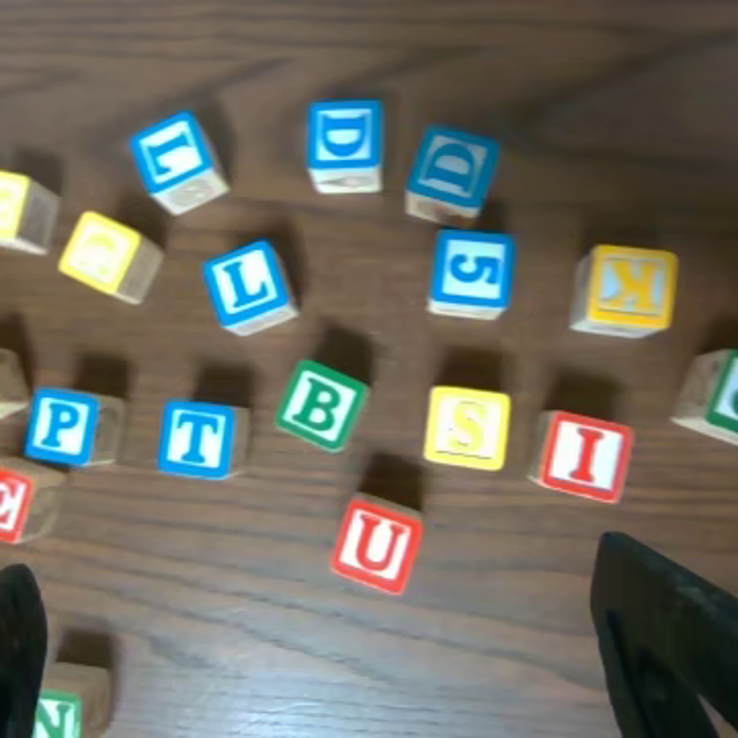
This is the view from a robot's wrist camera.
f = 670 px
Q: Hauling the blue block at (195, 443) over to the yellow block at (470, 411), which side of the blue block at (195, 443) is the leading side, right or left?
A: right
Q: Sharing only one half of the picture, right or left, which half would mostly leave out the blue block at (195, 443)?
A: right
